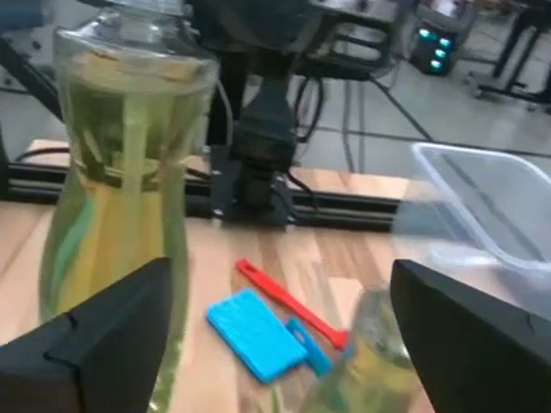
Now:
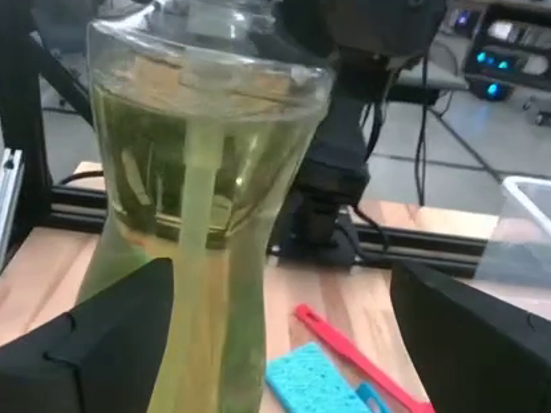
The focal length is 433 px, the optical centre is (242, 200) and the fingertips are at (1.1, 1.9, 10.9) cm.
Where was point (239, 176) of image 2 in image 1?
[159, 134]
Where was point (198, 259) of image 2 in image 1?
[135, 200]
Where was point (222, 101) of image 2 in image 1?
[145, 81]
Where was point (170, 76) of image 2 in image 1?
[110, 65]
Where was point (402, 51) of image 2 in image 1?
[277, 45]
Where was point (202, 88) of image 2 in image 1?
[132, 73]
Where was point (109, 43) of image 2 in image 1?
[69, 44]
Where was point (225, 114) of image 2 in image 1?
[148, 90]
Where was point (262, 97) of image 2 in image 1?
[171, 78]
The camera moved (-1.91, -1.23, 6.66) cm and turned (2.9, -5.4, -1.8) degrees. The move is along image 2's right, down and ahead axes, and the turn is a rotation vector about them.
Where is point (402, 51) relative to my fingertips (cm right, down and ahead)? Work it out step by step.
In image 1: (277, 45)
Lens distortion: small
With the camera's turn undone = (277, 45) rotated by (-2.9, 5.4, 1.8) degrees = (322, 69)
Disparity in x = 322 - 402 = -80 px
Pixels from centre = 322 - 242 = 80 px
Depth = (focal length * move right - pixels from centre * move ahead) / disparity = (433 * (-1.91) - 80 * 6.66) / (-80) = (-827.03 - 532.8) / (-80) = -1359.83 / (-80) = 17.0 cm
Right of the camera = (x - centre x) * depth / focal length = (402 - 242) * 17.0 / 433 = 6.3 cm
Down from the camera = (y - centre y) * depth / focal length = (51 - 200) * 17.0 / 433 = -5.8 cm
From the fingertips = (right, down, depth) - fingertips = (6.3, -5.8, 17.0) - (1.1, 1.9, 10.9) = (5.2, -7.7, 6.1) cm
Between the fingers? no
